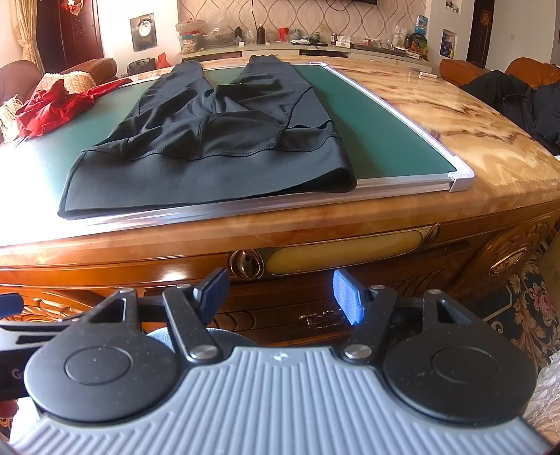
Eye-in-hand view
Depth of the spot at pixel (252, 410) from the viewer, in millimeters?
39
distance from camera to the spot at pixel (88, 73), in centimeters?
100.0
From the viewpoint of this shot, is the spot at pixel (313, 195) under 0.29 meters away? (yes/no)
yes
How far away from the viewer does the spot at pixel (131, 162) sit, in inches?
9.2
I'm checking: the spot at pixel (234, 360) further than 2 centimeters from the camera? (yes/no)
yes
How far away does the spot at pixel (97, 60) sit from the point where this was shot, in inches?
44.4
